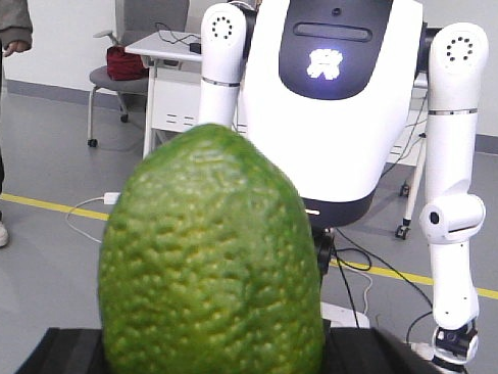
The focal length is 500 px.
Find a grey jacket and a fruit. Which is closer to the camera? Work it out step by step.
Grey jacket: at (16, 28), depth ~ 184.5 cm
Fruit: at (209, 288), depth ~ 10.2 cm
Compare the depths: 10.2 < 184.5
Closer: fruit
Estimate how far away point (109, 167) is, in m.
3.126
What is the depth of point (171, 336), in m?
0.104
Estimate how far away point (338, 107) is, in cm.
88.8
